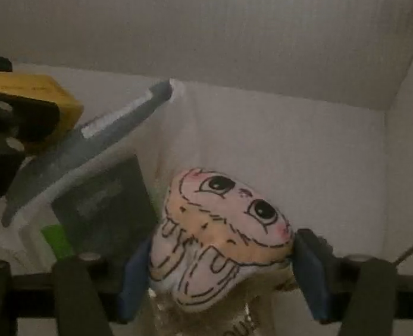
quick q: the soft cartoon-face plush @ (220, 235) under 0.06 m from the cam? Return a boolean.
False

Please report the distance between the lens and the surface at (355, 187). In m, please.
Approx. 0.23 m.

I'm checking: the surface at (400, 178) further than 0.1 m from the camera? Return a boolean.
True

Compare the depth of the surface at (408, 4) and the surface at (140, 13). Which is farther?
The surface at (140, 13).

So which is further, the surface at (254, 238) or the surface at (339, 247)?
The surface at (339, 247).

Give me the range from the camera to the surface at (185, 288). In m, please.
Approx. 0.13 m.

